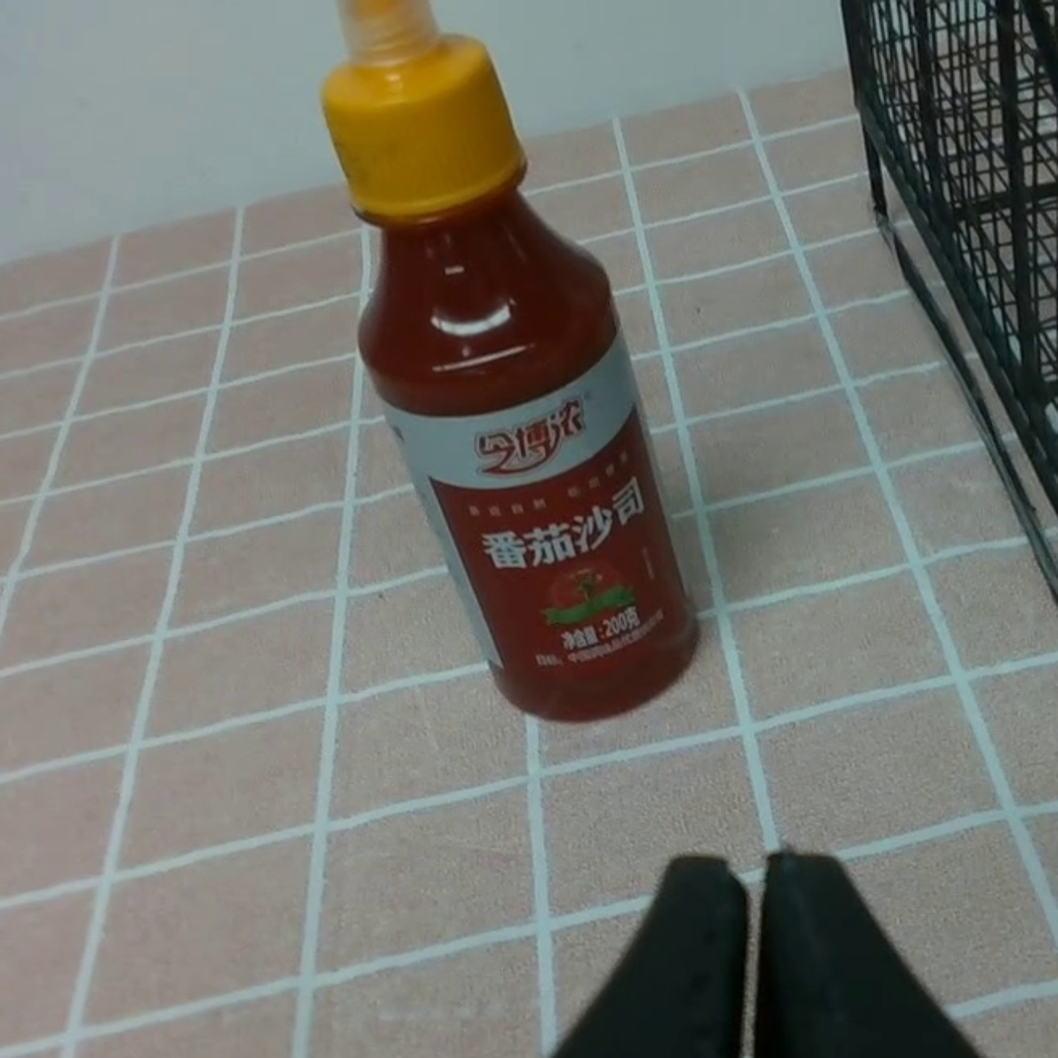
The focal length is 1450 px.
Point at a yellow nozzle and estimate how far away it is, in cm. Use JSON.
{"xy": [412, 102], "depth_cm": 24.0}
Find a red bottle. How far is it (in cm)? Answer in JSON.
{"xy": [491, 341], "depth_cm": 26.3}
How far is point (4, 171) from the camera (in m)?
0.545
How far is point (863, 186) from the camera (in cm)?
49.2
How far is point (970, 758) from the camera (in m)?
0.304
